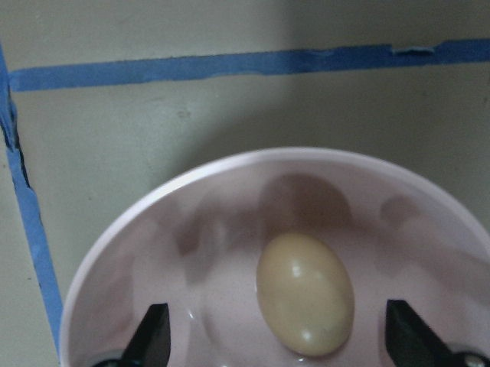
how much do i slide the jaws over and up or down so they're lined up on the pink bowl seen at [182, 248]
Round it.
Left 4cm and up 3cm
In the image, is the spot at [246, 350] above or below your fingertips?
Below
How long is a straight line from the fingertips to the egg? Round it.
2cm
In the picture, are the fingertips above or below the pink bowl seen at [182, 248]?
Below
